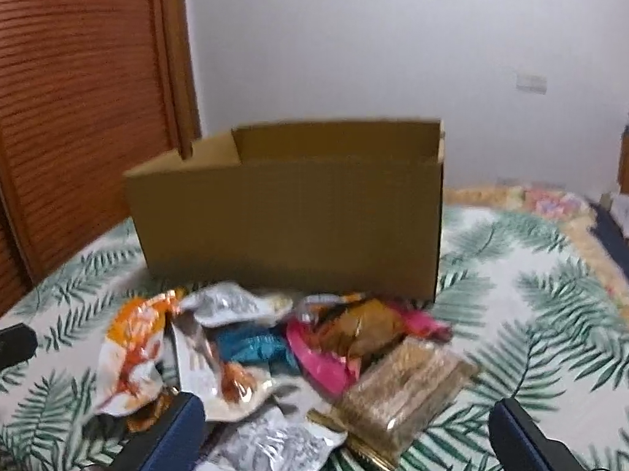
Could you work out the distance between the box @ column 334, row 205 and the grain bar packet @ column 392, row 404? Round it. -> Approx. 6 in
